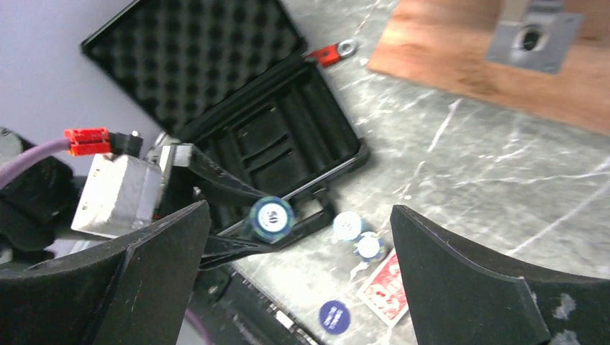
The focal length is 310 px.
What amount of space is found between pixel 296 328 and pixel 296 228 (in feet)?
0.508

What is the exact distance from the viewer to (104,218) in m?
0.169

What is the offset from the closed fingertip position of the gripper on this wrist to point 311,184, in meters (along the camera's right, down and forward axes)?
(0.006, 0.002, 0.337)

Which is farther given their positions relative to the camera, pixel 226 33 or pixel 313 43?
pixel 313 43

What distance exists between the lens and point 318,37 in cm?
61.5

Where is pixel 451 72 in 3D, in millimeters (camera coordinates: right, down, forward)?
(223, -155, 491)

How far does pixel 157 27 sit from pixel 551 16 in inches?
22.59

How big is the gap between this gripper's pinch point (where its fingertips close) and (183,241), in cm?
5.3

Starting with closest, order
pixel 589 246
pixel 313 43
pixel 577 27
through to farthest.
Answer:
pixel 589 246 < pixel 577 27 < pixel 313 43

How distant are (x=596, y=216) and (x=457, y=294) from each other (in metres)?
0.450

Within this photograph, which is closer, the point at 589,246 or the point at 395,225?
the point at 395,225

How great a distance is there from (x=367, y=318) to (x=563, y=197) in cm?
31.5

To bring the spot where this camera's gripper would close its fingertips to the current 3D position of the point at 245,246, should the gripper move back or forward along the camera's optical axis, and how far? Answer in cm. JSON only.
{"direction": "forward", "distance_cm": 13.0}

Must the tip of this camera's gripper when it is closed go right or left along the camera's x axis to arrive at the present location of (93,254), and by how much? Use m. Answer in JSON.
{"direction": "left", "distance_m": 0.055}

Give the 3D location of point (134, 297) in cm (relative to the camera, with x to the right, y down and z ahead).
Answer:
(-5.0, 3.6, 8.8)

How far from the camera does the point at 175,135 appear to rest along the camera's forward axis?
0.609m

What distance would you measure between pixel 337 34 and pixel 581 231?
1.621ft

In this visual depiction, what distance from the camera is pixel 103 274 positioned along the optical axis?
75 mm

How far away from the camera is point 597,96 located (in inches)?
16.27

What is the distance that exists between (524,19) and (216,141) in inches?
21.06

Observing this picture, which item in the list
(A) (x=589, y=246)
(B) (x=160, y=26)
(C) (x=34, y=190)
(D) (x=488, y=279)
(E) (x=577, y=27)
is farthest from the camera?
(B) (x=160, y=26)

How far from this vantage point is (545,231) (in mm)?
407

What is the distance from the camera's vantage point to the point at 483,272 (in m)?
0.070

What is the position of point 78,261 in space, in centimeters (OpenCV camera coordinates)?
(-5.9, 2.3, 7.9)

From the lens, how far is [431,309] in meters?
0.099

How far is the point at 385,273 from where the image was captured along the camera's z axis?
1.469 ft

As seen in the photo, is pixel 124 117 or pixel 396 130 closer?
pixel 396 130
